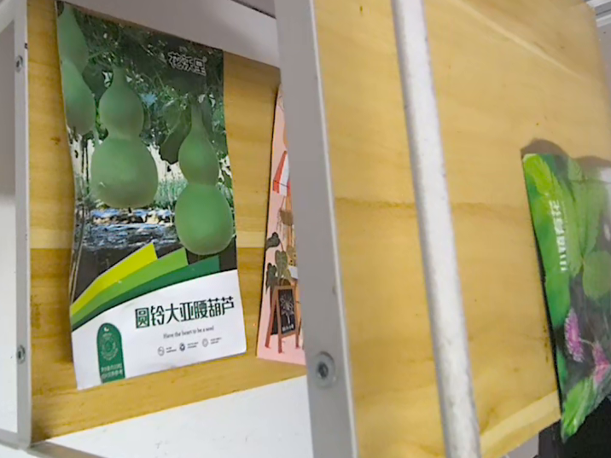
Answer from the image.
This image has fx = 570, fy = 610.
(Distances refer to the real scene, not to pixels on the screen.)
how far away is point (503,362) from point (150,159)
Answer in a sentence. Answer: The direct distance between point (150,159) and point (503,362) works out to 16.9 cm.
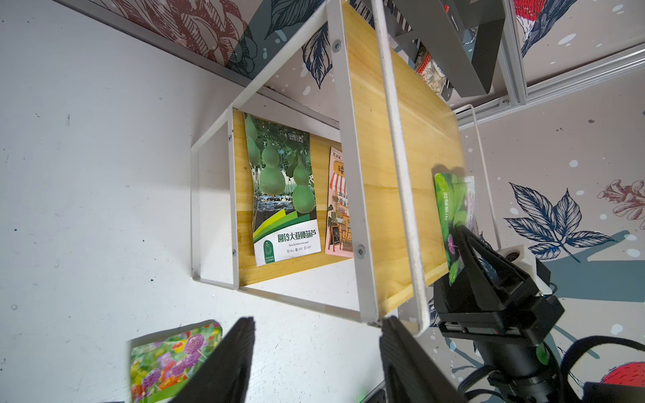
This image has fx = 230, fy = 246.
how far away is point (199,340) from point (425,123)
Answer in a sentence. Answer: The direct distance between point (425,123) and point (199,340) works out to 41.9 cm.
